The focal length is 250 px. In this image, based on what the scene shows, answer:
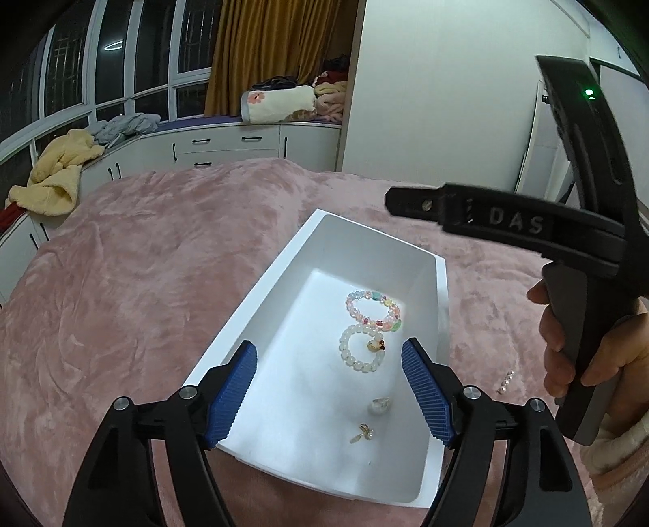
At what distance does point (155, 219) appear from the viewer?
1.479ft

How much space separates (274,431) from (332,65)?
6.480 feet

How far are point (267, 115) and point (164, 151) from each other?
0.796 meters

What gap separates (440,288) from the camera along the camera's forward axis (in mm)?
259

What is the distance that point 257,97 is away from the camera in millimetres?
1141

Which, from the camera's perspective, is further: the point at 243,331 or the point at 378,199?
the point at 378,199

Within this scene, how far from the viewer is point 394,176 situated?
1237mm

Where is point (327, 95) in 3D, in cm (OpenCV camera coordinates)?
(-0.1, -112.1, 120.7)

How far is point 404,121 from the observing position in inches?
40.15

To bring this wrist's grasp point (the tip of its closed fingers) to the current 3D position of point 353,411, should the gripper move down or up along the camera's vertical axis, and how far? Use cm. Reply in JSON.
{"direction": "down", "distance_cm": 10.6}

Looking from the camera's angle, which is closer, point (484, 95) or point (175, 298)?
point (175, 298)

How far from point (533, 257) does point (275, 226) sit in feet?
2.280

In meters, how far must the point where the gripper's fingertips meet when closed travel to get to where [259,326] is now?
0.100

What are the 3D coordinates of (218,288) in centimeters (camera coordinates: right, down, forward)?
(-13.5, 1.1, 28.9)

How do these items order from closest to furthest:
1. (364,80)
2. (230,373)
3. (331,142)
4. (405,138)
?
(230,373)
(364,80)
(405,138)
(331,142)

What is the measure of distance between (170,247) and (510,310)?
0.646m

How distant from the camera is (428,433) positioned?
0.145 meters

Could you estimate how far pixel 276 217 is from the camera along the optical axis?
42.9cm

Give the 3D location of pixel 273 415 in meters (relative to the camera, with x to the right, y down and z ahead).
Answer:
(-0.055, 0.137, 0.222)

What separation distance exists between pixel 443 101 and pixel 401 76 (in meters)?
0.261

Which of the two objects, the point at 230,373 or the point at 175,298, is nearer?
the point at 230,373

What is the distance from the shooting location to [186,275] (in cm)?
30.3

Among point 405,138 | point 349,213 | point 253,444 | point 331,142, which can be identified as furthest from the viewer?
point 331,142

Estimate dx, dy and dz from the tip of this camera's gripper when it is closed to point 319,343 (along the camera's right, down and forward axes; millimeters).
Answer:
(-9, 42, 165)

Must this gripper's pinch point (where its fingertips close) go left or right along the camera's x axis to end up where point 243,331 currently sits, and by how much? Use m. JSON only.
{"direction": "left", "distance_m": 0.062}

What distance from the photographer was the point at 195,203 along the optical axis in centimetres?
46.2

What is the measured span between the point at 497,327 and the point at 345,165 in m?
1.084
